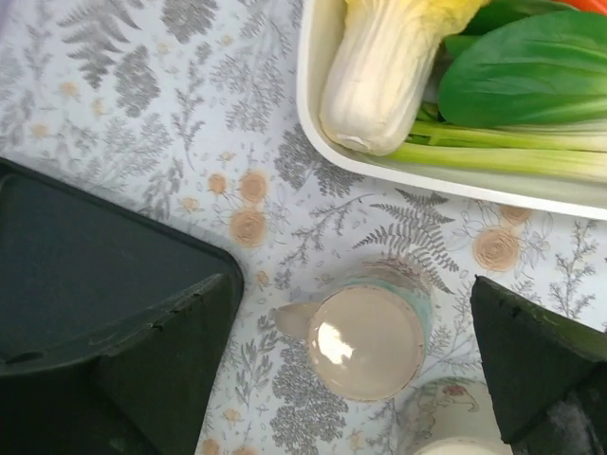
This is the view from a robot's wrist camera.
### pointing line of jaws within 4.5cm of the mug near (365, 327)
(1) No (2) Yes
1

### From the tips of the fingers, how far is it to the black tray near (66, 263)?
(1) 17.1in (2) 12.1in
1

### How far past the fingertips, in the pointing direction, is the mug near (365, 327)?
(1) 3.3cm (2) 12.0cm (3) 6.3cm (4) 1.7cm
1

